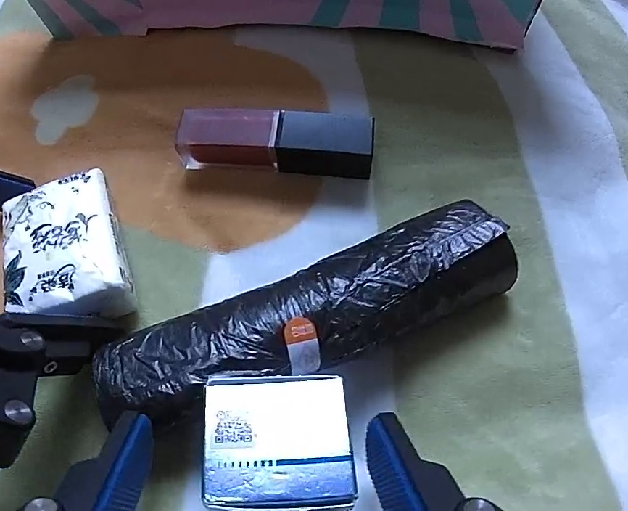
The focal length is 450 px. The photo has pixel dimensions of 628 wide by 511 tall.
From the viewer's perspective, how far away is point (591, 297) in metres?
0.148

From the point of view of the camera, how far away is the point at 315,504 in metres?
0.092

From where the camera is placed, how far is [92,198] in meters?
0.151

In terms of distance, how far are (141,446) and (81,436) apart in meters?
0.049

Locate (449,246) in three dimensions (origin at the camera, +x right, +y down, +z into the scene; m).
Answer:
(0.044, -0.003, 0.139)

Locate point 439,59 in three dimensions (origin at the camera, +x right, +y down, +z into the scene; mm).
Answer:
(68, -102, 210)

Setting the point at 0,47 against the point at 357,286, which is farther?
the point at 0,47

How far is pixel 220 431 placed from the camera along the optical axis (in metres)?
0.100

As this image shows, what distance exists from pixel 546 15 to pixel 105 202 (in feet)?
0.919

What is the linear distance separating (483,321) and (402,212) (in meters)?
0.052

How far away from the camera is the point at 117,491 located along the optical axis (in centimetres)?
7.9

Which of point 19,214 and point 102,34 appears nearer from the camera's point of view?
point 19,214

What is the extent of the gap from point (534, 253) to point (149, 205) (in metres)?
0.156

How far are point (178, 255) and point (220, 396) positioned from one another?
0.243 feet

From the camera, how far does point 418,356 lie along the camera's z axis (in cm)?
14.3

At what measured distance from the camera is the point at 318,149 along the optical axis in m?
0.167

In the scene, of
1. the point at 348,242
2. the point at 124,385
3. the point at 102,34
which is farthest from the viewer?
the point at 102,34

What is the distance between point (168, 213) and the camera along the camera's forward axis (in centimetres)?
17.3

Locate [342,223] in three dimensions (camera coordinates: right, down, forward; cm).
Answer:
(1.1, -1.2, 17.0)

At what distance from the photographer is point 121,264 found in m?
0.144

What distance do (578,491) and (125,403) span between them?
0.148 metres

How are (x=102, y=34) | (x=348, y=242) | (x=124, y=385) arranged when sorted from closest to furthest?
(x=124, y=385), (x=348, y=242), (x=102, y=34)
